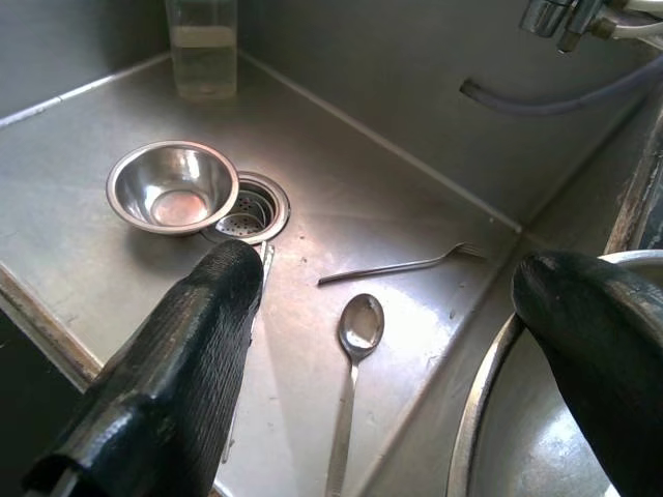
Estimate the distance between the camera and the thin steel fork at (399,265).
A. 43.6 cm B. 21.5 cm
A
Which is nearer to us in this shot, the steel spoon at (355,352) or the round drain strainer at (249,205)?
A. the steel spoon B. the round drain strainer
A
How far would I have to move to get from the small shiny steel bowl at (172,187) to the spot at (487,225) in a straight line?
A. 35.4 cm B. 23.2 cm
A
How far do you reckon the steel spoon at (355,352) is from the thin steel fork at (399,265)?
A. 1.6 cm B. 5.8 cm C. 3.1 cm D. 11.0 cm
D
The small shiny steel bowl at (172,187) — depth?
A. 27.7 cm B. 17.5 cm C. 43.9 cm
C
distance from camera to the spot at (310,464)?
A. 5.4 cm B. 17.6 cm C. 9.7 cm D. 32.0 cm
D
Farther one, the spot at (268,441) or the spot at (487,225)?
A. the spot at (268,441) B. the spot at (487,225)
B
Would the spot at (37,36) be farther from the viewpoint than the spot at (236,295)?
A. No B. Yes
B
